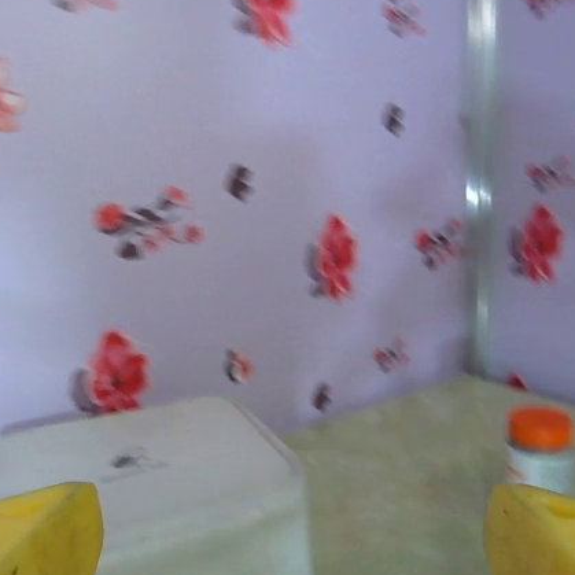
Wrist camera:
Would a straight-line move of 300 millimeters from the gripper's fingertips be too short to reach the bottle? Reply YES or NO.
YES
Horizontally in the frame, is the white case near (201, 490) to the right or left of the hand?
Left
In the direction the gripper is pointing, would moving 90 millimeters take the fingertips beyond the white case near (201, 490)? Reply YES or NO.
NO
